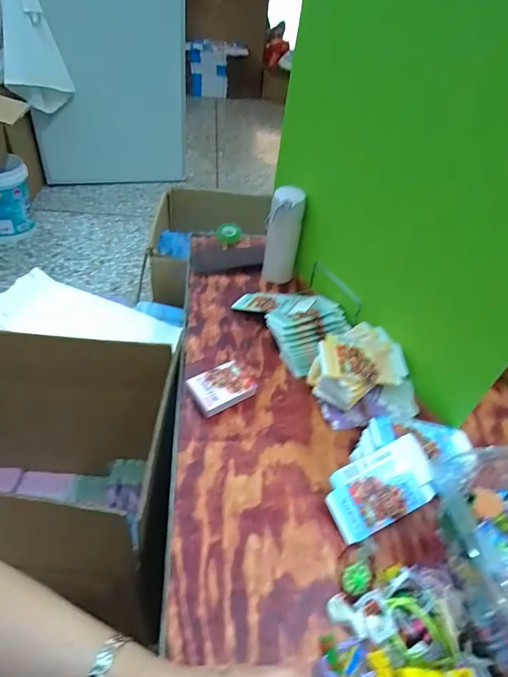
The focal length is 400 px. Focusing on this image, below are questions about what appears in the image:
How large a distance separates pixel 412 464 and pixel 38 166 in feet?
8.81

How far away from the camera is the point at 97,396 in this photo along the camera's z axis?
2.734ft

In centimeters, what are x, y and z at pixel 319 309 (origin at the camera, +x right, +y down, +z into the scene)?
(12.5, -5.5, 76.8)

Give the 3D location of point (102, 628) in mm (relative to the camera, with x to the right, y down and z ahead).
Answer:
(-122, 235, 325)

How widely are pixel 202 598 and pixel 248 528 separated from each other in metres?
0.09

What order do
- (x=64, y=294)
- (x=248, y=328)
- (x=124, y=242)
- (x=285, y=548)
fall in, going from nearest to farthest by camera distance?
1. (x=285, y=548)
2. (x=248, y=328)
3. (x=64, y=294)
4. (x=124, y=242)

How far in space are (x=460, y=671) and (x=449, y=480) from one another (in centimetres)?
20.1

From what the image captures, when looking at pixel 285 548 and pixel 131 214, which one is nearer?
pixel 285 548

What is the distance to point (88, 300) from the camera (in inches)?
40.60

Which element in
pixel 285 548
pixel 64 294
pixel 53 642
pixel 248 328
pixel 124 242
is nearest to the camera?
pixel 53 642

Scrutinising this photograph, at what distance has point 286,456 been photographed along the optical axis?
58.3cm

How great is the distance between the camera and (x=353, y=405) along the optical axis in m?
0.63

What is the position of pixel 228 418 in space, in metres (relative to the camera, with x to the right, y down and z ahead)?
(-0.039, 0.123, 0.619)

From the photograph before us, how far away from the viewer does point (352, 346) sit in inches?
25.26

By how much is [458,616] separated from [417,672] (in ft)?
0.25

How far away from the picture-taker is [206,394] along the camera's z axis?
2.030 feet

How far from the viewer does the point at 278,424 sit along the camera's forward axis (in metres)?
0.62

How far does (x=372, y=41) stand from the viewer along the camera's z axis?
73.4cm

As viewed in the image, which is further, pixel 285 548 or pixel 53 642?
pixel 285 548

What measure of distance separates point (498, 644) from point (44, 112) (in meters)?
2.58

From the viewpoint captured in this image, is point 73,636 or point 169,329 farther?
point 169,329

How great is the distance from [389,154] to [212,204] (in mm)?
610

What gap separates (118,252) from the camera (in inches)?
77.52
